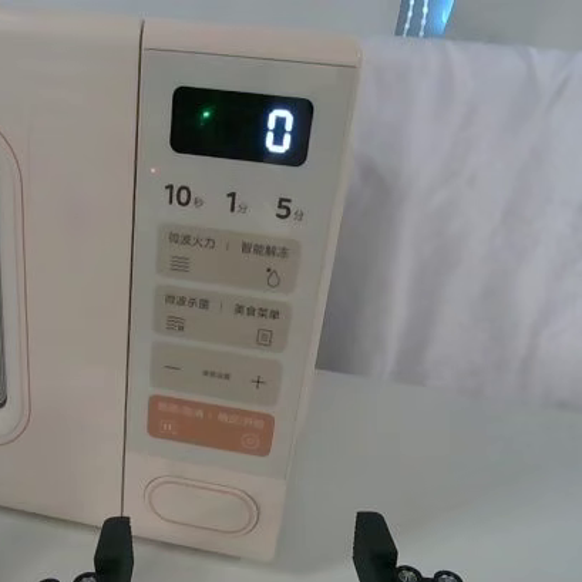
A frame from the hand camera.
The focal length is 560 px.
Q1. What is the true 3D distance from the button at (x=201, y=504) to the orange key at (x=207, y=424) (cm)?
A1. 4.6 centimetres

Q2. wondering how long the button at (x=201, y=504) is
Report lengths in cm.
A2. 5.8 centimetres

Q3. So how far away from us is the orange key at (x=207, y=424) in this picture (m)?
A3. 0.262 metres

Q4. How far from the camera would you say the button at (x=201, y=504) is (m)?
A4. 0.280 metres

